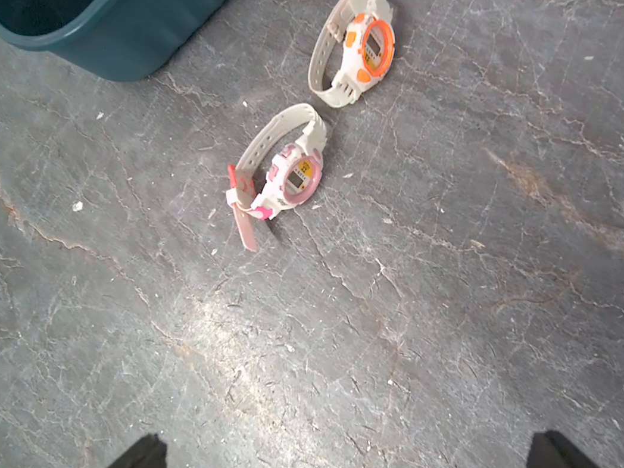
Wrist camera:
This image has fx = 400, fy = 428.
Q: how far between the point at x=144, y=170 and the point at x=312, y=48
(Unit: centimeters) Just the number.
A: 12.9
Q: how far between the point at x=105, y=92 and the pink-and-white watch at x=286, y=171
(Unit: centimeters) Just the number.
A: 16.5
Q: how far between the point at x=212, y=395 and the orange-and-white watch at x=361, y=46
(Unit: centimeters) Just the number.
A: 19.5
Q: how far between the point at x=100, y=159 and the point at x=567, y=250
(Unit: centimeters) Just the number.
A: 28.8
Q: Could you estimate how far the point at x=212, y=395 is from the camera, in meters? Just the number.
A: 0.235
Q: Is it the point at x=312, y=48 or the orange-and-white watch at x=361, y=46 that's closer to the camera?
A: orange-and-white watch at x=361, y=46
